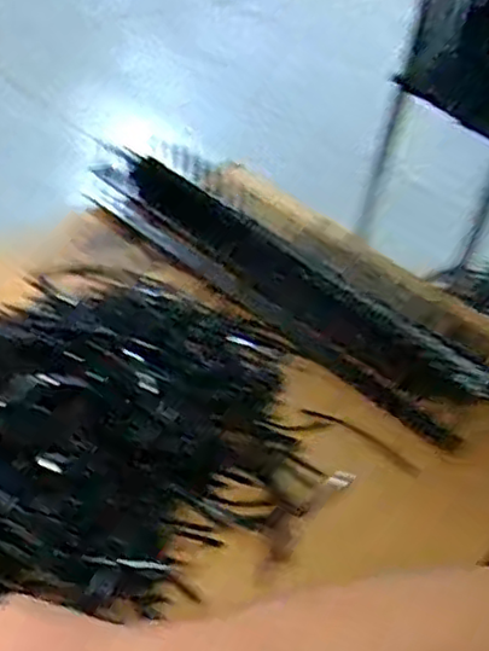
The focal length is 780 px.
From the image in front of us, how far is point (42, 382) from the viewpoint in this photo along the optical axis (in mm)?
688

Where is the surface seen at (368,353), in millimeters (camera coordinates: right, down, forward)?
(140, 31, 879)

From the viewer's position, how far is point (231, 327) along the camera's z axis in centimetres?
86.5

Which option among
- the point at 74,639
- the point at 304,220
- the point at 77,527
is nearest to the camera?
the point at 74,639

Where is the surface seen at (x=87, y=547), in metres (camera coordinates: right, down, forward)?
(-0.122, 0.173, 0.598)

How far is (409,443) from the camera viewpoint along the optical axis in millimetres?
794

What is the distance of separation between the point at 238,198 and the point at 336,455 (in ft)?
1.509

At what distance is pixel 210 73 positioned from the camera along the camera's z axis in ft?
3.565

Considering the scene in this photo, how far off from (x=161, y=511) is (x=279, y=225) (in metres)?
0.536

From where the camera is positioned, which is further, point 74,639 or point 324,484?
point 324,484

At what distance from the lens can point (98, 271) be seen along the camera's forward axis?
0.951 m

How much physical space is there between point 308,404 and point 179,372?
14.0cm

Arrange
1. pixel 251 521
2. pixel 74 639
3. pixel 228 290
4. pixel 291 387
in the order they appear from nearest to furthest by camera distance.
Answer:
pixel 74 639, pixel 251 521, pixel 291 387, pixel 228 290

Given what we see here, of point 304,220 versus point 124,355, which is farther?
point 304,220

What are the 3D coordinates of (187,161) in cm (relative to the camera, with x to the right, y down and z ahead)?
(-8.3, -23.9, 114.5)

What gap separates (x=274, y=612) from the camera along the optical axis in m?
0.423

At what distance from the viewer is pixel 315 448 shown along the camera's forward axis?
753 mm

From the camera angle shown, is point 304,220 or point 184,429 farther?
point 304,220

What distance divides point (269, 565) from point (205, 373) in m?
0.218

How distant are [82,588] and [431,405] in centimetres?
42.6

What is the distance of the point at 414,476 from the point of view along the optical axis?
2.450 ft

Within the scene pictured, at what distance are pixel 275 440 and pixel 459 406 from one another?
0.715ft

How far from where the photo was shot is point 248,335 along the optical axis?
0.865 m
